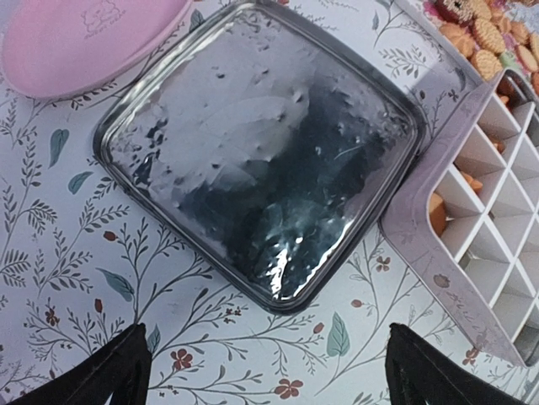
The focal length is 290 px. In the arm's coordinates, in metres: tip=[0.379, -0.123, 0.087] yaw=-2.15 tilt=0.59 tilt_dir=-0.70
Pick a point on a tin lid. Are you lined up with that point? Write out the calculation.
Tin lid: at (263, 139)
Where the gripper would land: (258, 302)
Error right in the image ≈ 0.003 m
Error up in the image ≈ 0.103 m
Image right, in the arm's axes = (cos(yaw), sin(yaw)) = (cos(-2.15), sin(-2.15)) = (-0.547, -0.837)
Image up, in the arm's axes = (-sin(yaw), cos(yaw)) = (0.837, -0.547)
Move = error right × image right + error up × image up = 0.003 × (-0.547, -0.837) + 0.103 × (0.837, -0.547) = (0.085, -0.059) m
New position = tip + move = (0.379, -0.123) + (0.085, -0.059) = (0.464, -0.182) m
Length of the move = √(0.085² + (-0.059)²) = 0.103 m
Lined up (within 0.02 m)? 0.103 ≥ 0.02, so no
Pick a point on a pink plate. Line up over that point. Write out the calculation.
Pink plate: at (66, 46)
Where the gripper would land: (258, 302)
Error right in the image ≈ -0.172 m
Error up in the image ≈ 0.198 m
Image right, in the arm's axes = (cos(yaw), sin(yaw)) = (cos(-2.15), sin(-2.15)) = (-0.547, -0.837)
Image up, in the arm's axes = (-sin(yaw), cos(yaw)) = (0.837, -0.547)
Move = error right × image right + error up × image up = -0.172 × (-0.547, -0.837) + 0.198 × (0.837, -0.547) = (0.260, 0.036) m
New position = tip + move = (0.379, -0.123) + (0.260, 0.036) = (0.639, -0.087) m
Length of the move = √(0.260² + 0.036²) = 0.262 m
Already lined up (within 0.02 m)? 0.262 ≥ 0.02, so no
